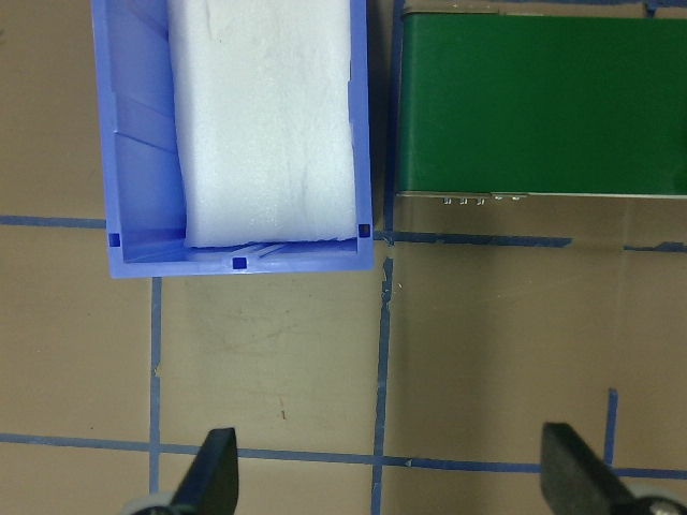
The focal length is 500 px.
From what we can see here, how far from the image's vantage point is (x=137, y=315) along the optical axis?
52.6 centimetres

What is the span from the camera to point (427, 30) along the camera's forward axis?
420mm

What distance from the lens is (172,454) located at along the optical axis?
53.7 centimetres

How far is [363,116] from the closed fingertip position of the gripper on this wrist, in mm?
262

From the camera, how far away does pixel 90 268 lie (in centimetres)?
52.3

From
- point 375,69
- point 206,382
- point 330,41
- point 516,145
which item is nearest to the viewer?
point 516,145

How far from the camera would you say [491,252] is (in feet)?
1.67

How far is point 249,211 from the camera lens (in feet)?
1.57

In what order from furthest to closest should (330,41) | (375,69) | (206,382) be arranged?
(206,382) > (375,69) > (330,41)

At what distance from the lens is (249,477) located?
0.54 meters

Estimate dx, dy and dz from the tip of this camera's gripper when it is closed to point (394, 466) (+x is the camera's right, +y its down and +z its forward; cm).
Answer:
(3.9, 16.3, 37.0)

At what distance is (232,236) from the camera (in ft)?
1.58

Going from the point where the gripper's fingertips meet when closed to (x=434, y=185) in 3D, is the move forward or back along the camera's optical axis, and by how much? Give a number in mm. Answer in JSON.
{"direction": "forward", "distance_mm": 269}

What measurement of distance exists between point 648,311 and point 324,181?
35.5cm

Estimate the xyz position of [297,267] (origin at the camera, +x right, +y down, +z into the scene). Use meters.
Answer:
(-0.036, 0.006, 0.371)

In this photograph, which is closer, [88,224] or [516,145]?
[516,145]

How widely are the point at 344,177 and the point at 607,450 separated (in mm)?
395

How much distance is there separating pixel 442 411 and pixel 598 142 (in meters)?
0.30

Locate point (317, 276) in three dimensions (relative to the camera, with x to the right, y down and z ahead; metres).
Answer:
(-0.030, 0.017, 0.515)

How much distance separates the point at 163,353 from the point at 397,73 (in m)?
0.38

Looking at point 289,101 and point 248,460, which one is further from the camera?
point 248,460

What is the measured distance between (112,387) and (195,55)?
35.4 cm

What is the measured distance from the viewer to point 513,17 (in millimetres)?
418

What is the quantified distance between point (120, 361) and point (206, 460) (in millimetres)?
458

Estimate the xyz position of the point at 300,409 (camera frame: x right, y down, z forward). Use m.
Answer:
(-0.049, 0.159, 0.528)

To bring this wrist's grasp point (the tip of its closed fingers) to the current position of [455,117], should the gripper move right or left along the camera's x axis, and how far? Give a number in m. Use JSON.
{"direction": "right", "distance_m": 0.081}

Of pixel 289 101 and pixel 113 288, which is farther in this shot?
pixel 113 288
